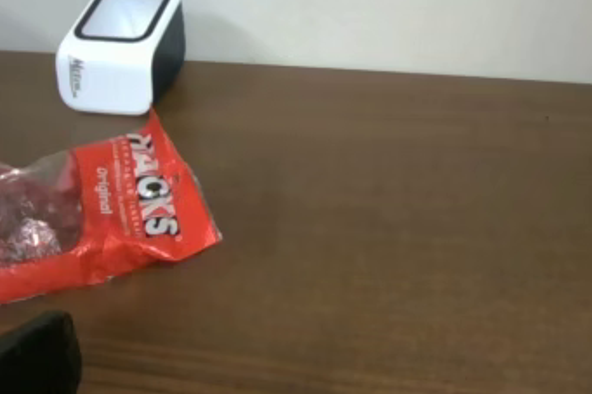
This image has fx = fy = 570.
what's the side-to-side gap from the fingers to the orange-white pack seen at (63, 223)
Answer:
0.172 m left
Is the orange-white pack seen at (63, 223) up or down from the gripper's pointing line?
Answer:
down
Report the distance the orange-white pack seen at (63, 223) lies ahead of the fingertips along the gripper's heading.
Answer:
0.210 m
